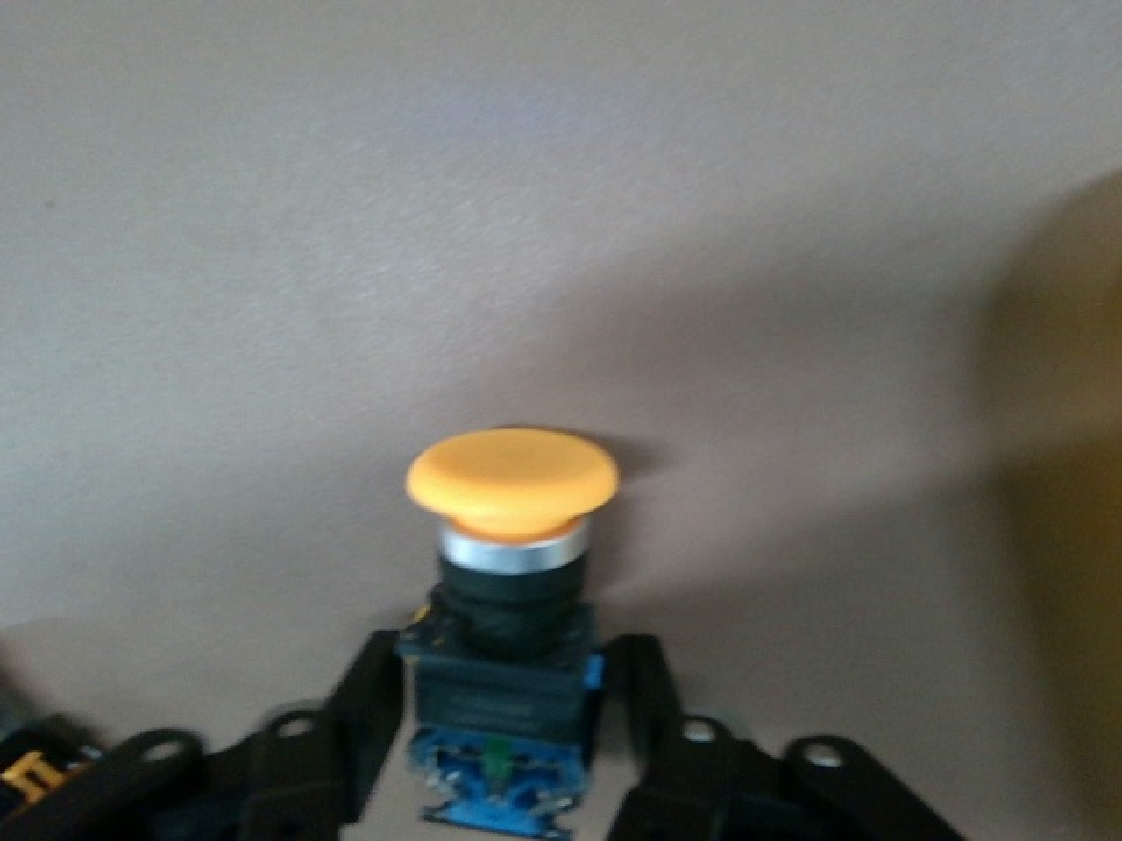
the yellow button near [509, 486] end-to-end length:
1.5 inches
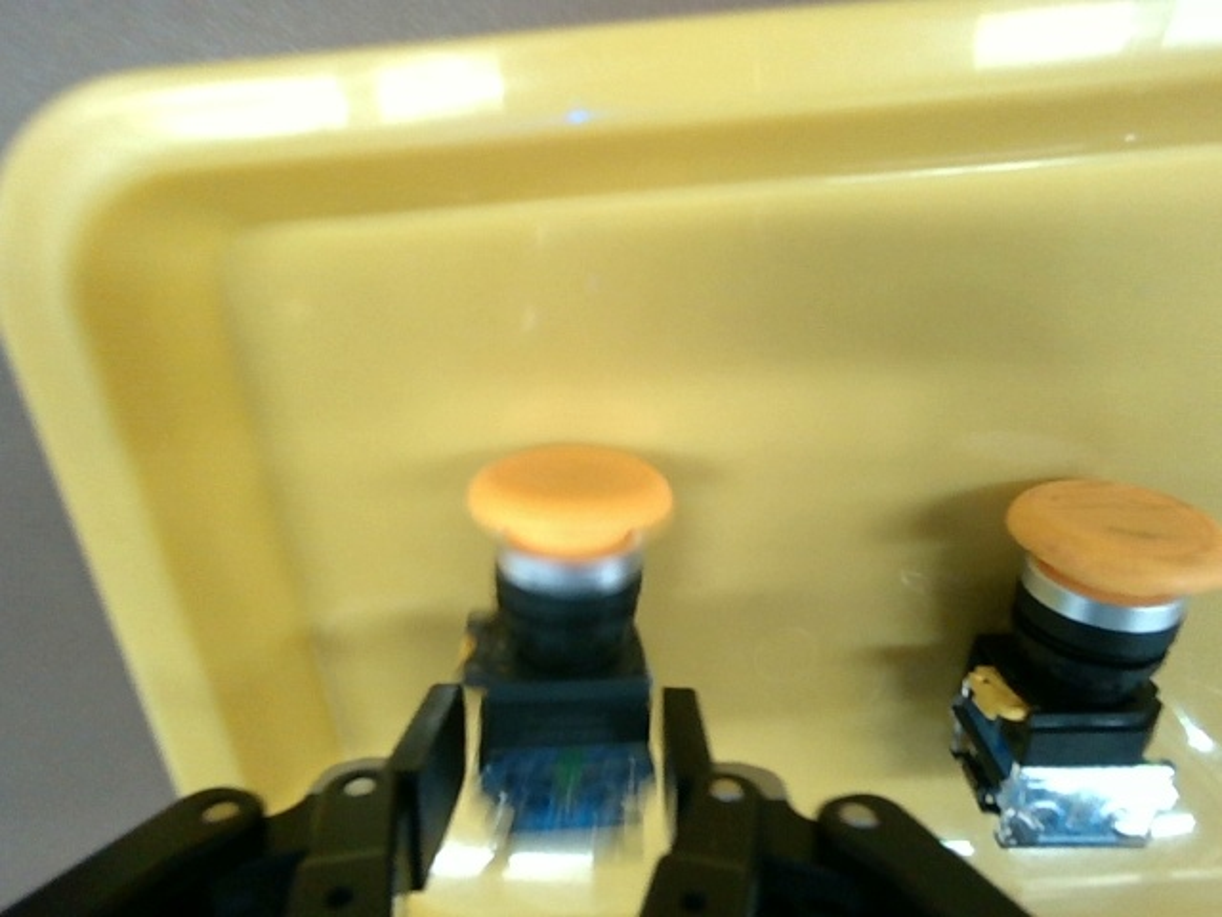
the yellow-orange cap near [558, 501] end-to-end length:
1.6 inches
